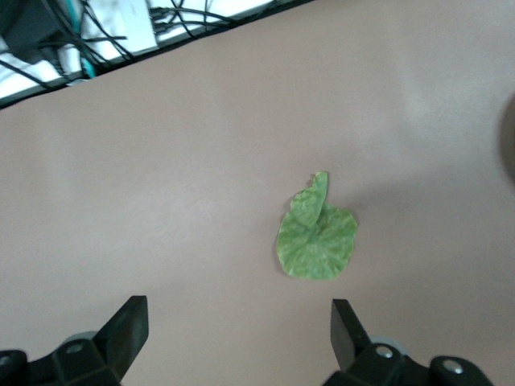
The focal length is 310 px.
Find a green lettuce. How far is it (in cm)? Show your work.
Pixel: (316, 241)
Endpoints: (307, 278), (329, 181)
Apparent span = √((329 - 307)² + (278 - 181)²) = 99 px
Actual span ≈ 13.9 cm
Depth = focal length × actual span / apparent span = 310 × 13.9 / 99 = 43.5 cm
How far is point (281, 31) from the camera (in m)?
0.44
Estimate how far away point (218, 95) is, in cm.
44.1
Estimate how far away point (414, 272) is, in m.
0.43
